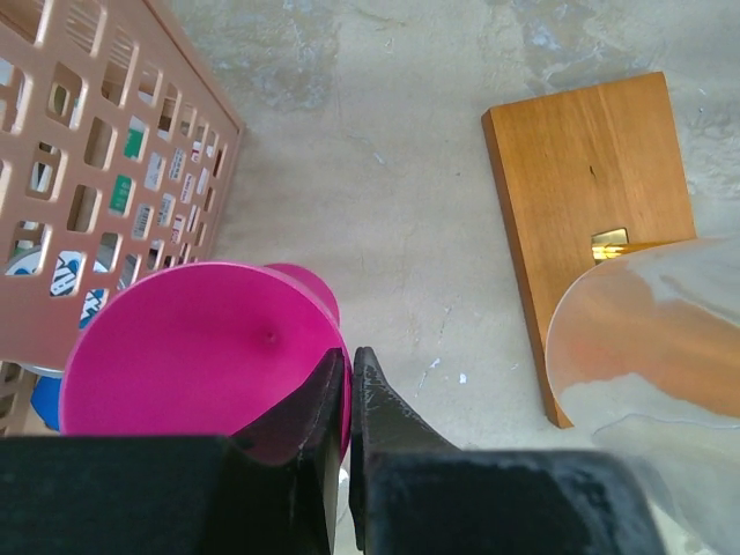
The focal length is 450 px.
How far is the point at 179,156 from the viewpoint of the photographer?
204 millimetres

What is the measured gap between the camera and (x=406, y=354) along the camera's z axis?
30.1 cm

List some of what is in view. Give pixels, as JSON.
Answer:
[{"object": "pink wine glass", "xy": [195, 347]}]

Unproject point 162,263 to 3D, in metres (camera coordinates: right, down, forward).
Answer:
(-0.102, -0.009, 0.213)

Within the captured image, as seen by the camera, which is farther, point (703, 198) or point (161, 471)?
point (703, 198)

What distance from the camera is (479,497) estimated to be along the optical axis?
3.1 centimetres

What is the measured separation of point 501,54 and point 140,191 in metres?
0.246

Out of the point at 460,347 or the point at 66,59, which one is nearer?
the point at 66,59

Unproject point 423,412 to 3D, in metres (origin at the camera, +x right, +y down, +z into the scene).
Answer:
(0.032, 0.088, 0.304)

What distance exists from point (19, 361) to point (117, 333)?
2.6 centimetres

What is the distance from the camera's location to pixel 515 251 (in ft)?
0.969

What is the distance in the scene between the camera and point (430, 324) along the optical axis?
30.2 centimetres

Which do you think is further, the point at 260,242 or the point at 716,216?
the point at 716,216

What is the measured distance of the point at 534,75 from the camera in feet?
0.989

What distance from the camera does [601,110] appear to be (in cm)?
28.6

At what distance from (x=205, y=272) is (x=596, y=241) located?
0.249 metres

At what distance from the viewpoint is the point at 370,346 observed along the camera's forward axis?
299mm
